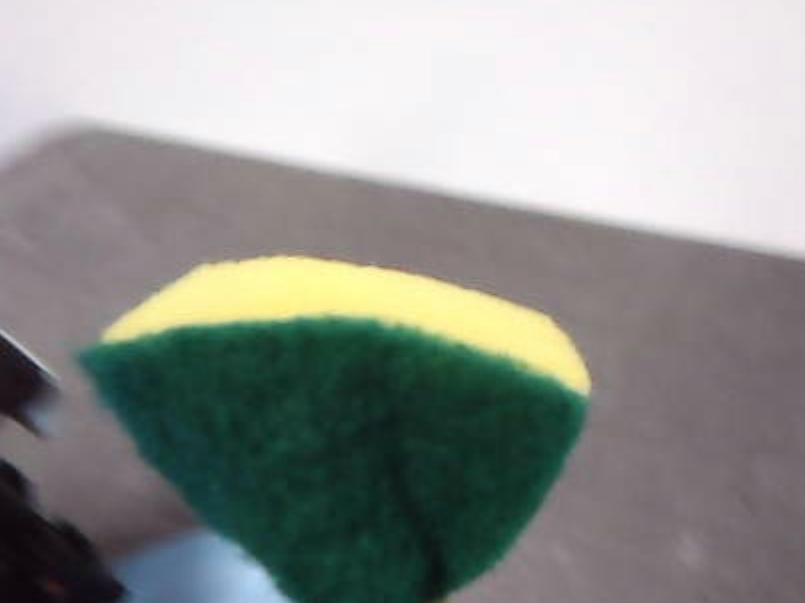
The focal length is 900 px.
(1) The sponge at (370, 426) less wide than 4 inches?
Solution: Yes.
